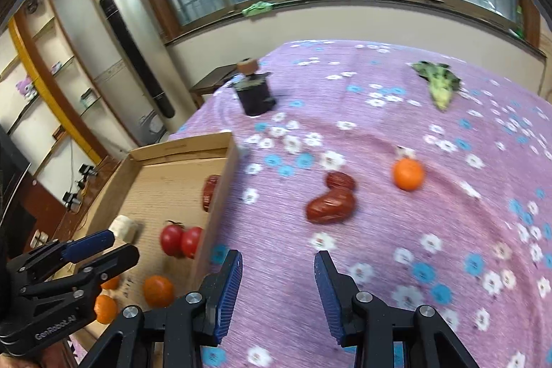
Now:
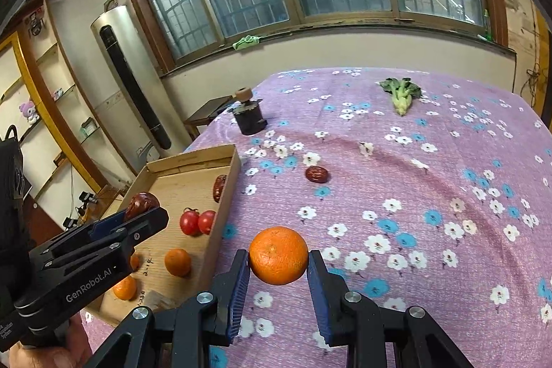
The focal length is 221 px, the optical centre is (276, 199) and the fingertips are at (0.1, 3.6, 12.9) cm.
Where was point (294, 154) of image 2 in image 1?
[309, 150]
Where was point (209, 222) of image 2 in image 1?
[194, 244]
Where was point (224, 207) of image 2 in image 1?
[214, 224]
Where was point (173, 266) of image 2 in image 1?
[150, 298]
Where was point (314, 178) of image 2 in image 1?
[335, 191]
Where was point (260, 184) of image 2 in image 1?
[262, 188]
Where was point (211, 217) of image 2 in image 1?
[197, 238]
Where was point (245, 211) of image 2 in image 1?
[242, 227]
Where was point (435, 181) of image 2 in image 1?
[484, 215]
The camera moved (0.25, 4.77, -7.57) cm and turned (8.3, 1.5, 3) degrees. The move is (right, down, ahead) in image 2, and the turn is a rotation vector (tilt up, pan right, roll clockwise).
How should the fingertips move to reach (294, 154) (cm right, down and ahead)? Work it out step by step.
Match in image 1: (309, 150)
Lens distortion: small
With the camera's turn undone = (309, 150) rotated by (-8.3, -1.5, -3) degrees = (301, 181)
Disparity in y = 181 - 154 = 27 px
Pixels from centre = 181 - 199 = -18 px
Depth = (focal length * move down - pixels from centre * move ahead) / disparity = (221 * 4.77 - (-18) * (-7.57)) / 27 = (1054.17 - 136.26) / 27 = 917.91 / 27 = 34.0 cm
Right of the camera ~ 2.7 cm
Down from the camera ~ -7.1 cm
From the fingertips = (right, down, depth) - fingertips = (2.7, -7.1, 34.0) - (0.1, 3.6, 12.9) = (2.6, -10.7, 21.1) cm
Between the fingers? no
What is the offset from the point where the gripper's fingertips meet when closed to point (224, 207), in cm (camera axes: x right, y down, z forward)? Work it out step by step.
Match in image 1: (214, 224)
Lens distortion: small
With the camera's turn undone = (214, 224) rotated by (-8.3, -1.5, -3) degrees = (208, 261)
Disparity in y = 261 - 207 = 54 px
Pixels from centre = 261 - 199 = 62 px
Depth = (focal length * move down - pixels from centre * move ahead) / disparity = (221 * 4.77 - 62 * (-7.57)) / 54 = (1054.17 - (-469.34)) / 54 = 1523.51 / 54 = 28.2 cm
Right of the camera ~ -6.8 cm
Down from the camera ~ 1.1 cm
From the fingertips = (right, down, depth) - fingertips = (-6.8, 1.1, 28.2) - (0.1, 3.6, 12.9) = (-6.9, -2.5, 15.3) cm
Between the fingers? no
